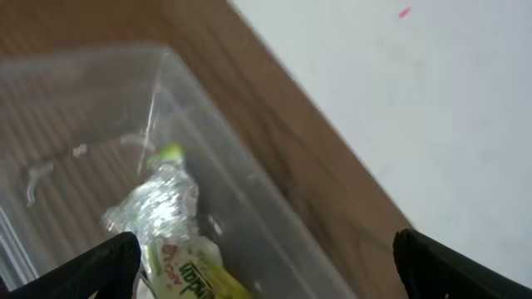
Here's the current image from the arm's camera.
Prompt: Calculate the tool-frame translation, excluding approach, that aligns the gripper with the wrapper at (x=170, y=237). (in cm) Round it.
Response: Move the gripper 8 cm to the left and 8 cm down.

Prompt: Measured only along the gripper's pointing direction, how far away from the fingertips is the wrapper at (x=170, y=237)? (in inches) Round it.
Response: About 4 in along the axis.

